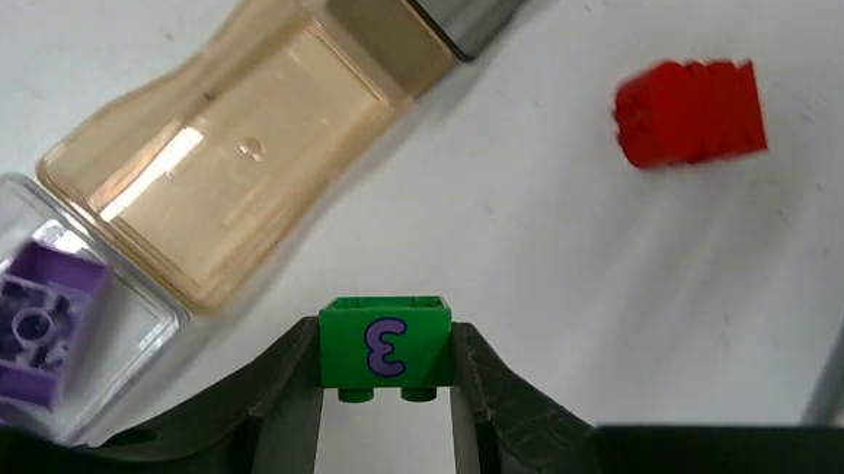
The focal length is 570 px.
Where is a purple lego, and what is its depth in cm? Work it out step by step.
Location: (26, 351)
Endpoints: (4, 401), (66, 253)
Size in pixels = √((66 − 4)² + (401 − 253)²) = 160 px
Physical size ≈ 6.0 cm
Depth = focal length × physical size / size in pixels = 570 × 6.0 / 160 = 21.4 cm
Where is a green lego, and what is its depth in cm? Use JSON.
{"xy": [381, 340], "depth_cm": 13.6}
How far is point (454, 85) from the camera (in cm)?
33.5
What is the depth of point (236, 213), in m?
0.283
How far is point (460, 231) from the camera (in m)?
0.329
